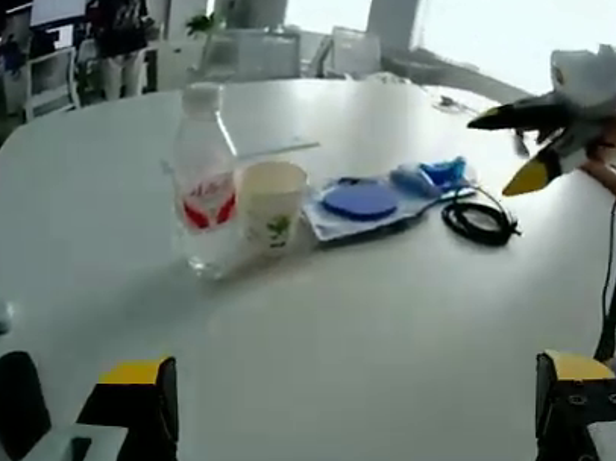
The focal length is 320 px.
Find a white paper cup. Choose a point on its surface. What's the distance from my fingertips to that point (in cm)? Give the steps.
Where the fingertips would meet: at (340, 347), depth ~ 12.4 cm
White paper cup: at (272, 184), depth ~ 32.4 cm
Forward = object depth - fingertip depth = 32.4 - 12.4 = 20.0 cm
Right of the fingertips ~ -7.4 cm
Down from the fingertips ~ -9.1 cm
Straight-line distance = sqrt(forward**2 + right**2 + down**2) = sqrt(20.0**2 + (-7.4)**2 + (-9.1)**2) = 23.2 cm
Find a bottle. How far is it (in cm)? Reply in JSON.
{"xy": [204, 156], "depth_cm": 22.1}
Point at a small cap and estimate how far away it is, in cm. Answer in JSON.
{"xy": [204, 96], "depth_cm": 20.3}
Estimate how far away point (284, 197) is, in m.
0.294
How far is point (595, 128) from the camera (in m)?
0.249
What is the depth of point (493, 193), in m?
0.563
